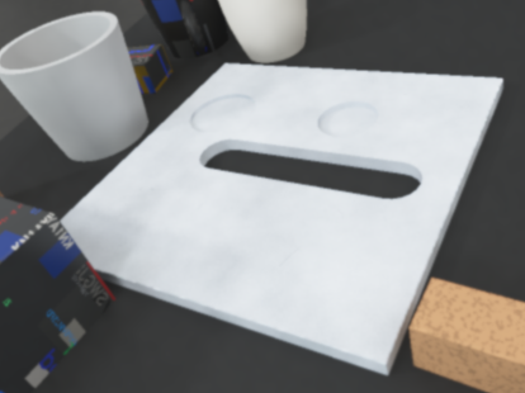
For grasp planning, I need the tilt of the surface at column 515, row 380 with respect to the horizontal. About 90°.
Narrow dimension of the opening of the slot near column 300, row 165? About 1.2 in.
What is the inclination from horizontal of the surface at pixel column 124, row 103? About 82°.
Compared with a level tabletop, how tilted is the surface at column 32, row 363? About 90°.
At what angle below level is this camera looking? About 39°.
